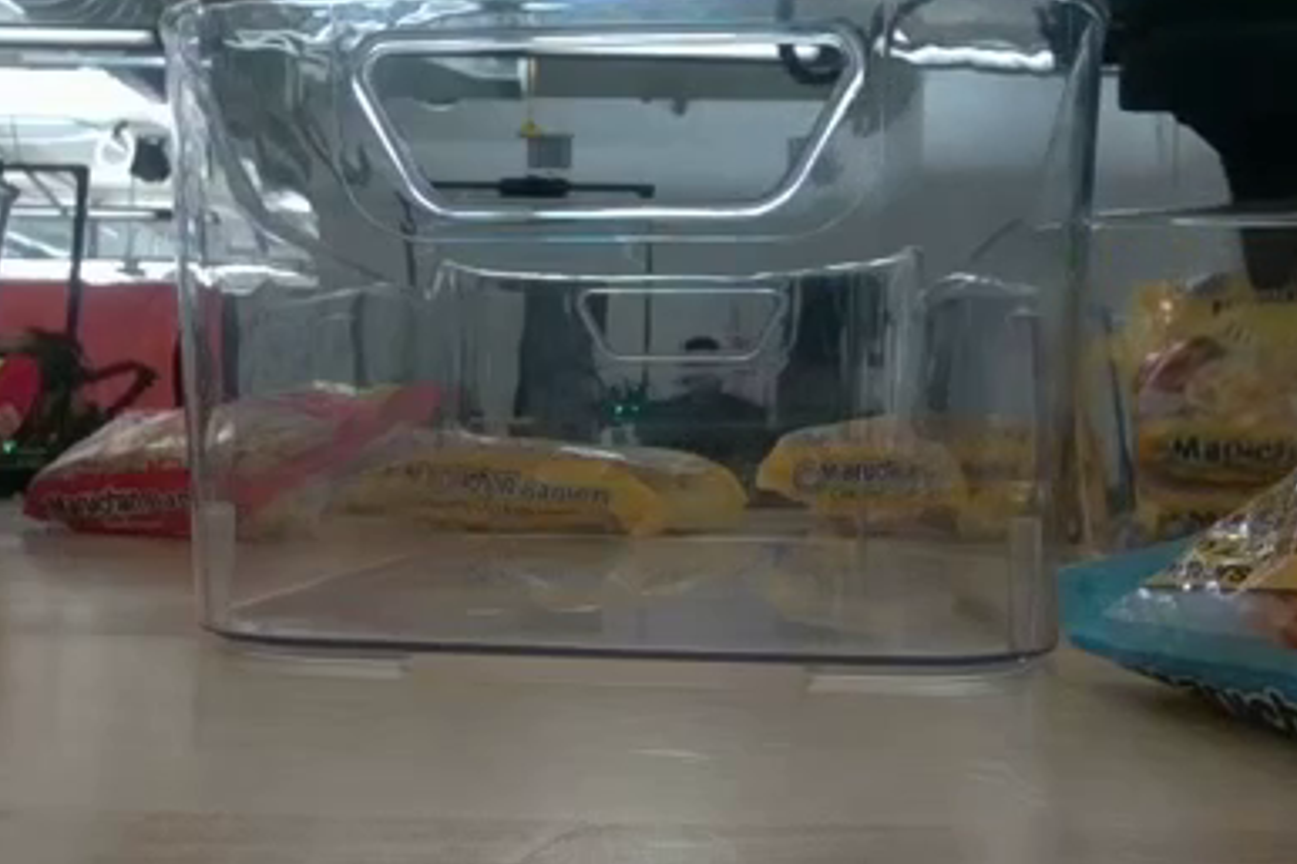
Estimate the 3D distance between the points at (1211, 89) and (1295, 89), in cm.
2.4
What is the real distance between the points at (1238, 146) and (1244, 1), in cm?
5.2
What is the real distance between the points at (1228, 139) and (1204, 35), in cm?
7.1
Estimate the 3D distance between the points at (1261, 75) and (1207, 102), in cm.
1.7
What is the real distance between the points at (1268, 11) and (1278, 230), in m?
0.080
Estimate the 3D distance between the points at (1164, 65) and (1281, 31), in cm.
3.4
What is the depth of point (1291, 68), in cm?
33.3
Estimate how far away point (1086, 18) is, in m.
0.422
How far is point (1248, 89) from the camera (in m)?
0.343
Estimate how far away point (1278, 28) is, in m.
0.337
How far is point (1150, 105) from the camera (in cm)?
36.5
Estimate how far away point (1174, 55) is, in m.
0.356
